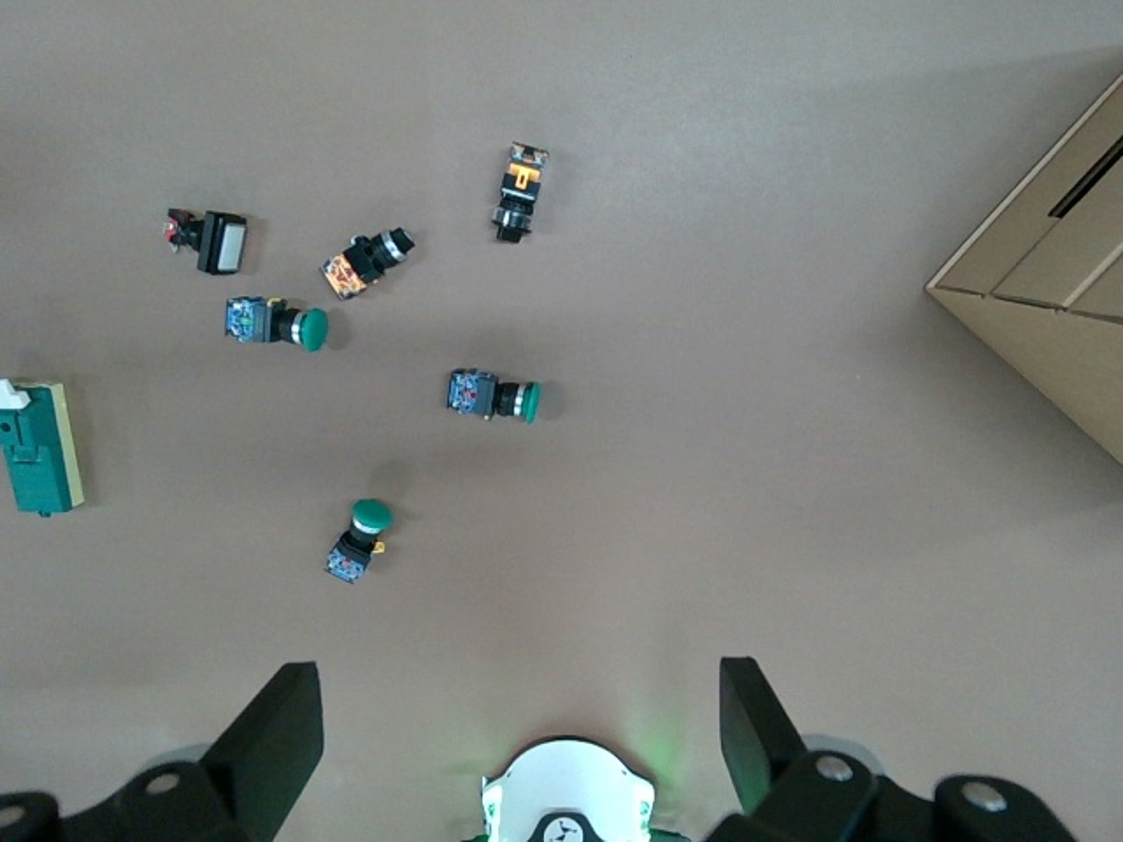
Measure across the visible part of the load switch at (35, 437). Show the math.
Physical size ≈ 12.5 cm
Edge pixels: (25, 383), (51, 514)
Size in the image = √((51 − 25)² + (514 − 383)²) = 134 px
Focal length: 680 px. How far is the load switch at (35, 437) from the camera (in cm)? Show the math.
Distance from the camera = focal length × physical size / size in the image = 680 × 12.5 / 134 = 63.4 cm
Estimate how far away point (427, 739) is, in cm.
73.9
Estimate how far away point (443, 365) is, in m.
0.617
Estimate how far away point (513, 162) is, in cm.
53.8
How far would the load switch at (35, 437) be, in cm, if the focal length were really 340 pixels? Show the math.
Distance from the camera = focal length × physical size / size in the image = 340 × 12.5 / 134 = 31.7 cm
